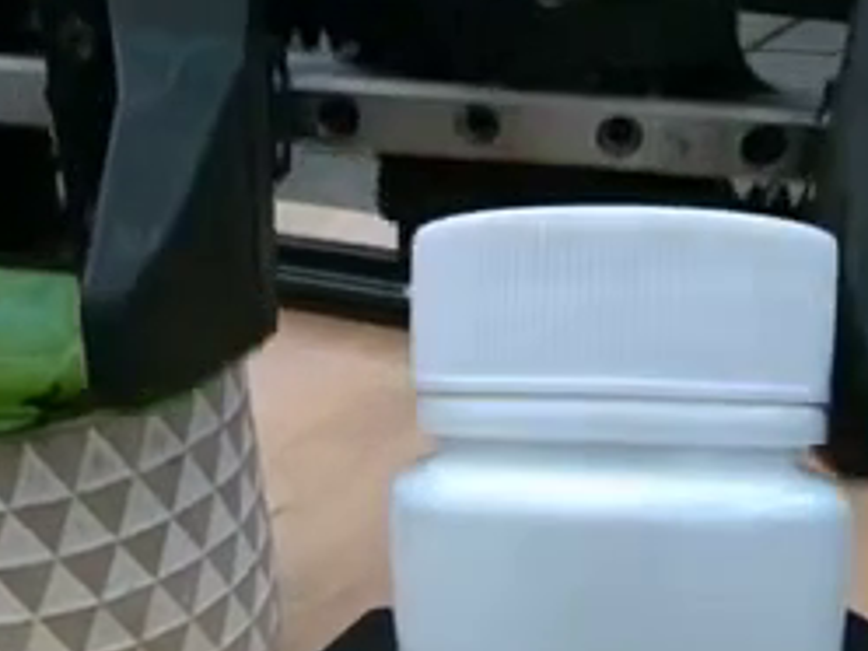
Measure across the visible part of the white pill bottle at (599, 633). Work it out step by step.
Actual size: about 3.4 cm
Opposite edges: (397, 633), (841, 633)
Size in pixels = 841 - 397 = 444 px
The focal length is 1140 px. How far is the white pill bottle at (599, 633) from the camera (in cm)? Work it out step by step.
Depth = focal length * actual size / size in pixels = 1140 * 3.4 / 444 = 8.7 cm
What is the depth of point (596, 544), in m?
0.080
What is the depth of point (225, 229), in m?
0.124
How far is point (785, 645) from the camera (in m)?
0.083
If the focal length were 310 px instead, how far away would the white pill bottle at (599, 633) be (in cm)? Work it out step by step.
Depth = focal length * actual size / size in pixels = 310 * 3.4 / 444 = 2.4 cm
